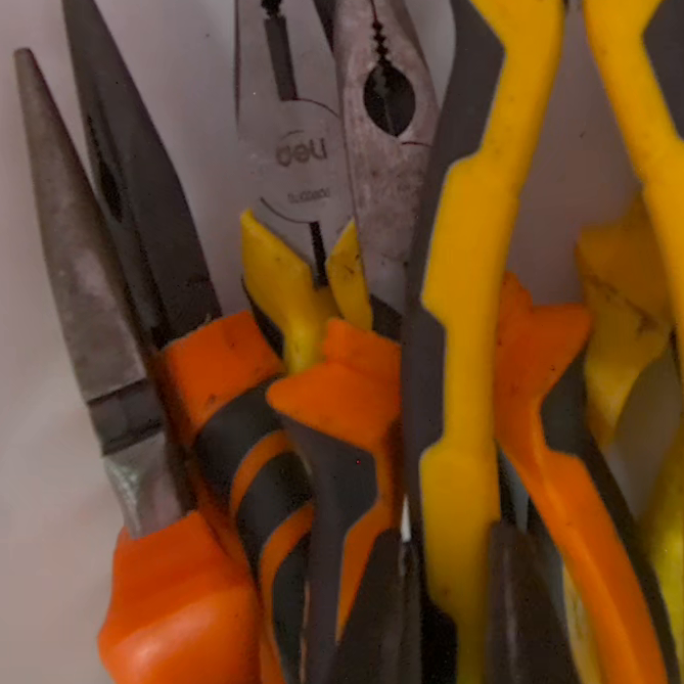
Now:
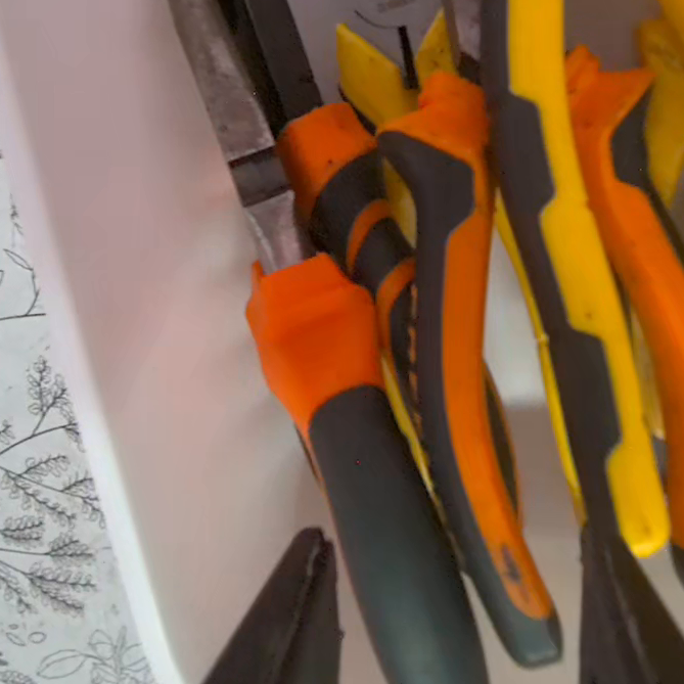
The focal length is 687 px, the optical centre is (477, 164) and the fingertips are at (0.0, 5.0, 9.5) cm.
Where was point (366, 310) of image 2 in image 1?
[242, 591]
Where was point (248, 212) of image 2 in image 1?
[110, 459]
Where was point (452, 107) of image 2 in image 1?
[355, 373]
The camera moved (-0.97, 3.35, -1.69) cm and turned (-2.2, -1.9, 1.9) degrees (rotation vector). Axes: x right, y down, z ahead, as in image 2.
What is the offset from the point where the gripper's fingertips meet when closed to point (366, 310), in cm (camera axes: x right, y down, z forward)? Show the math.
Match in image 1: (242, 591)
Lens distortion: small
Without the rotation = (242, 591) rotated by (2.2, 1.9, -1.9) degrees = (285, 558)
Parallax in y = 558 − 310 = 248 px
Pixels from centre = 558 − 164 = 394 px
Depth = (focal length × move down − pixels from centre × move ahead) ÷ parallax = (687 × 3.35 − 394 × (-1.69)) ÷ 248 = (2301.45 − (-665.86)) ÷ 248 = 2967.31 ÷ 248 = 12.0 cm
Right of the camera ≈ -1.9 cm
Down from the camera ≈ 2.4 cm
Offset = (right, down, depth) − fingertips = (-1.9, 2.4, 12.0) − (0.0, 5.0, 9.5) = (-1.9, -2.6, 2.5) cm
Between the fingers? no
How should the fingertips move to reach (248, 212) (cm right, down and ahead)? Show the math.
Match in image 1: (110, 459)
Lens distortion: small
Without the rotation = (110, 459) rotated by (2.2, 1.9, -1.9) degrees = (153, 435)
Parallax in y = 435 − 212 = 223 px
Pixels from centre = 435 − 164 = 271 px
Depth = (focal length × move down − pixels from centre × move ahead) ÷ parallax = (687 × 3.35 − 271 × (-1.69)) ÷ 223 = (2301.45 − (-457.99)) ÷ 223 = 2759.44 ÷ 223 = 12.4 cm
Right of the camera = (x − centre x) × depth ÷ focal length = (248 − 477) × 12.4 ÷ 687 = -4.1 cm
Down from the camera = (y − centre y) × depth ÷ focal length = (212 − 164) × 12.4 ÷ 687 = 0.9 cm
Offset = (right, down, depth) − fingertips = (-4.1, 0.9, 12.4) − (0.0, 5.0, 9.5) = (-4.1, -4.1, 2.9) cm
Between the fingers? no
